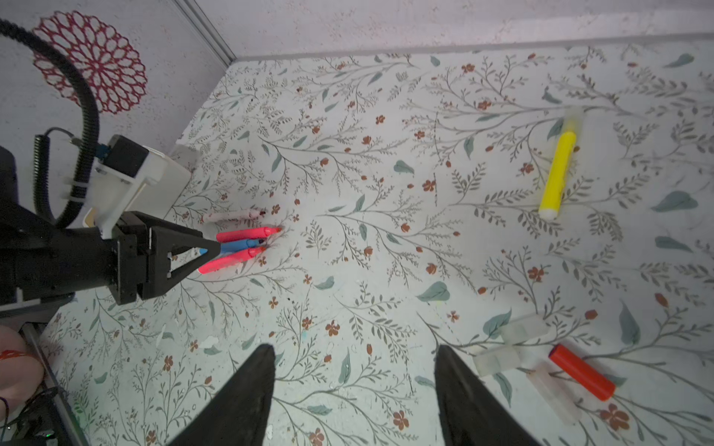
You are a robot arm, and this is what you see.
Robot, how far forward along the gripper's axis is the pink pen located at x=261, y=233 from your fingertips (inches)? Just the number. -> 10.3
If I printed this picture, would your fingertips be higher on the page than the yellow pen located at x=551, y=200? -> no
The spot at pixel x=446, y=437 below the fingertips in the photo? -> yes
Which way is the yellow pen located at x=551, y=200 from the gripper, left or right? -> right
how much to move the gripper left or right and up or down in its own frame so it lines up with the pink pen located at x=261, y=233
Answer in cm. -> left 13.5, down 10.0
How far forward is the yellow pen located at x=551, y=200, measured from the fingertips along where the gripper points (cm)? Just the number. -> 16.6
